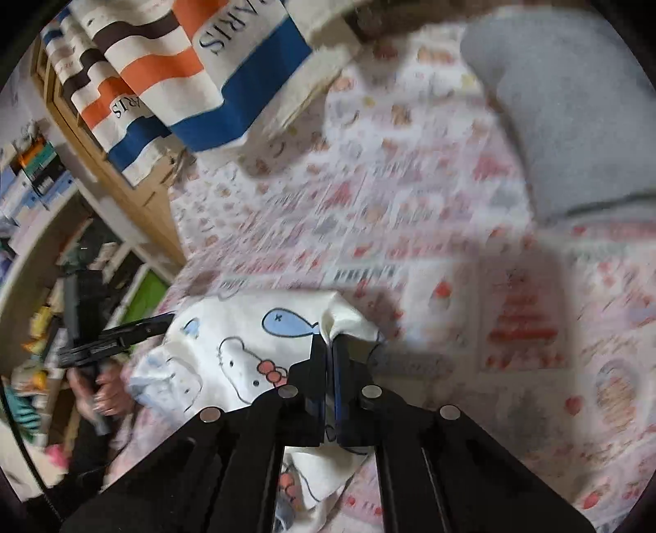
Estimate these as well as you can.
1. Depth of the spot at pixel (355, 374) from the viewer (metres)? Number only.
0.086
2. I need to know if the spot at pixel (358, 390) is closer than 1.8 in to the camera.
No
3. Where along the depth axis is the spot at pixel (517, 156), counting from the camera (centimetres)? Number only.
17.4
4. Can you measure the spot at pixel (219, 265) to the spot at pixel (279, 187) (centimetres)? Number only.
18.1
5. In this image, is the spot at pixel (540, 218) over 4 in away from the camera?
Yes
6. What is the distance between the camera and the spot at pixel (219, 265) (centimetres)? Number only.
36.9
